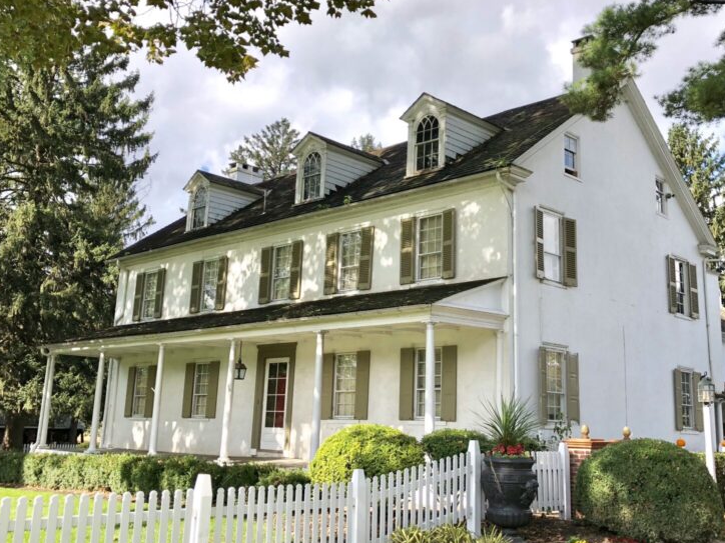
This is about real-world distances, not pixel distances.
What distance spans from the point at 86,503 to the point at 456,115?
1312 centimetres

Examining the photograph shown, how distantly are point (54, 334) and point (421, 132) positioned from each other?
58.8ft

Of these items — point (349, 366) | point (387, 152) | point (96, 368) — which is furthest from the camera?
point (96, 368)

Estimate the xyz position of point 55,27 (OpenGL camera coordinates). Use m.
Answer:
(-3.22, 2.57, -7.74)

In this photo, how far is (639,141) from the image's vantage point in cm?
1961

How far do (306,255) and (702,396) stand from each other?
10.4 m

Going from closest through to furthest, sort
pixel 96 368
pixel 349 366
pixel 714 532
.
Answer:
pixel 714 532 < pixel 349 366 < pixel 96 368

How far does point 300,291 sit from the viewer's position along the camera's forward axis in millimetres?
19320

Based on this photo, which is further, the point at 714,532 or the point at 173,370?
the point at 173,370

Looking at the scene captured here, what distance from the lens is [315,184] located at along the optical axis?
20.4 meters

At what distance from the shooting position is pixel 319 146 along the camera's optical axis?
20.2 m

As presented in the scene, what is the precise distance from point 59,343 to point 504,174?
15.6m

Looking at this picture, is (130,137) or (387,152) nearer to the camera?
(387,152)

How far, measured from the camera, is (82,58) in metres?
31.3

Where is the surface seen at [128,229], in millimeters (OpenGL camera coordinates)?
(-11864, 2168, -37775)

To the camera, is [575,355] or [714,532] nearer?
[714,532]

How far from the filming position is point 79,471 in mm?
16959

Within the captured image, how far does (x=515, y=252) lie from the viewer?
1490 cm

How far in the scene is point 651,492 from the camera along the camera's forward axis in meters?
9.57

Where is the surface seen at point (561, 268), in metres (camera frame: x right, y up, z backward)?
(4.40, 0.07, -16.08)

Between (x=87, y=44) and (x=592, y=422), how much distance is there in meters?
12.9

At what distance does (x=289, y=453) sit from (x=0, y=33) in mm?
12703

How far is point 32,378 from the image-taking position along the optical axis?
28.4m
